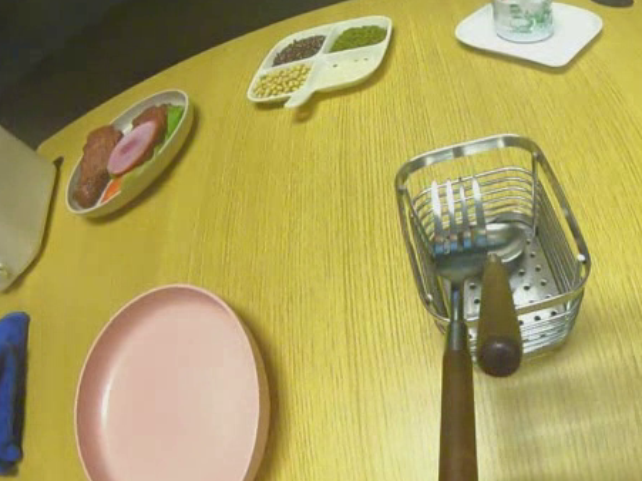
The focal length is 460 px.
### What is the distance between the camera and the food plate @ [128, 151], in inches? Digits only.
21.1

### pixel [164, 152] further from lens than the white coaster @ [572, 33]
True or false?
true

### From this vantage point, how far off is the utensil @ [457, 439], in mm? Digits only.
129

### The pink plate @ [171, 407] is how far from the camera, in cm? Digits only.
32.8

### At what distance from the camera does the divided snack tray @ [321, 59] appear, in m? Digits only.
0.505

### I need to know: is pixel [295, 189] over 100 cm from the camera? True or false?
false

